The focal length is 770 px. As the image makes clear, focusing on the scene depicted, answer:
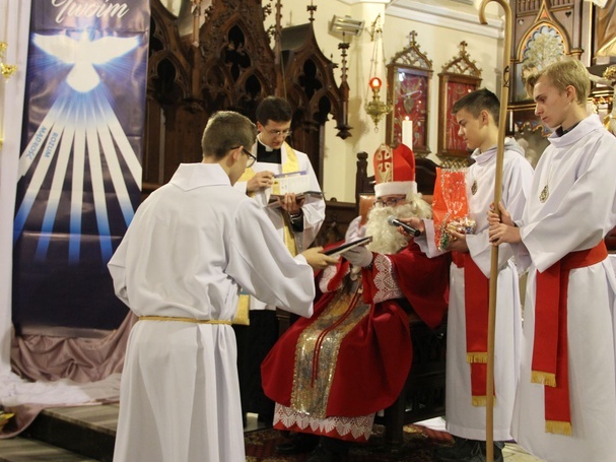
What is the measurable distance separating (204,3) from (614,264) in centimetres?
409

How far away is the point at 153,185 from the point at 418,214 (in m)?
2.41

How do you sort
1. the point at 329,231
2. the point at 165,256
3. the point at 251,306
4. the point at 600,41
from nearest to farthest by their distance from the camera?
the point at 165,256 → the point at 251,306 → the point at 329,231 → the point at 600,41

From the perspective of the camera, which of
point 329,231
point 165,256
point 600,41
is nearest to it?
point 165,256

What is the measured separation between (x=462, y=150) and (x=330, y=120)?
292cm

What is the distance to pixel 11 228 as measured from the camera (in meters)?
5.18

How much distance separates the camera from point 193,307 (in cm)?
286

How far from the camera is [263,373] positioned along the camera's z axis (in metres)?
4.21

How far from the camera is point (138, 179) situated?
17.4ft

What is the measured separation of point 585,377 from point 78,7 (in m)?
4.11

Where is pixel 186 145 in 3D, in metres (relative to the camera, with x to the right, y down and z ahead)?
(-1.10, -0.77, 6.97)

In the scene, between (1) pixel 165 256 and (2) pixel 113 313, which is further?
(2) pixel 113 313

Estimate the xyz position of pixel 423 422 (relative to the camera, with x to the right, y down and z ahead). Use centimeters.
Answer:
(78, 129, 518)

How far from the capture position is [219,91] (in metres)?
6.90

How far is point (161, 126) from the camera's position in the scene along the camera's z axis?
6879mm

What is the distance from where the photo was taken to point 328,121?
8926 millimetres

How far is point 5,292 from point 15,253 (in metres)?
0.29

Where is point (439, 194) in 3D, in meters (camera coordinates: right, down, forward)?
(0.69, -0.19, 4.05)

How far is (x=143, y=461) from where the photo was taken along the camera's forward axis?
2910mm

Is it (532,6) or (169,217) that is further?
(532,6)

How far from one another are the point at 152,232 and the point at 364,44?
7431 millimetres

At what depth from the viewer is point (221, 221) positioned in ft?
9.50
